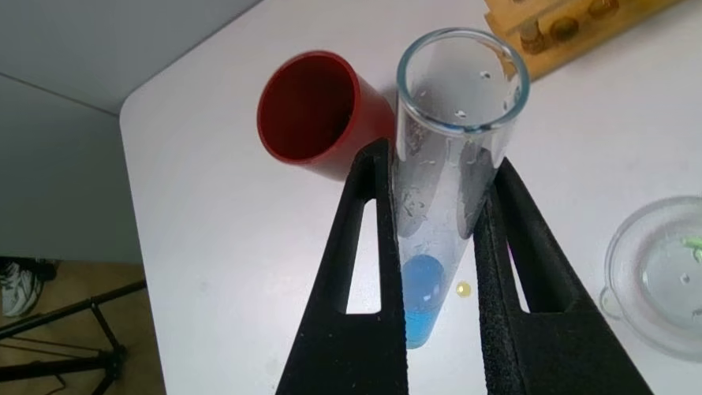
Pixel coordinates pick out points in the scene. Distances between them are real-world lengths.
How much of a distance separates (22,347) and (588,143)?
1968mm

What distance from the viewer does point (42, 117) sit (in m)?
0.577

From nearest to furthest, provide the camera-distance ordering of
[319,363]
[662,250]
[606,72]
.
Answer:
[319,363]
[662,250]
[606,72]

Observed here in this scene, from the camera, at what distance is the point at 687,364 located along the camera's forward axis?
0.961 feet

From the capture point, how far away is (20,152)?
626mm

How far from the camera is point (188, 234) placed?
1.654 ft

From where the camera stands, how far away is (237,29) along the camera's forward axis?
0.529m

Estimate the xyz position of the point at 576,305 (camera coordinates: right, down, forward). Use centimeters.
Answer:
(3.6, 1.7, 8.0)

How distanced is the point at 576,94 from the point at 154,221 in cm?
41.2

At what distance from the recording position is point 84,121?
0.605 metres

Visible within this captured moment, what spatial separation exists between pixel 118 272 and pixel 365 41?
148.5 cm

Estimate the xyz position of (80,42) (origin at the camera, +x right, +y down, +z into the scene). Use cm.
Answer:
(-25.7, -14.8, 49.5)

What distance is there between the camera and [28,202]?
738mm

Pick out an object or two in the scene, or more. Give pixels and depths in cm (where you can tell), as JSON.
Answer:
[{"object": "blue tube", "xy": [442, 194]}, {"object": "counter", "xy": [677, 115], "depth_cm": 32.0}]

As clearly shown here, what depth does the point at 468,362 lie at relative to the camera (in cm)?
35.5

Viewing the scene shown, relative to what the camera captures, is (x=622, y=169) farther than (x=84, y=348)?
No

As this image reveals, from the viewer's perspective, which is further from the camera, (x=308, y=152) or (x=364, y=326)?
(x=308, y=152)

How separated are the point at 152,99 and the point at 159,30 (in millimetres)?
84
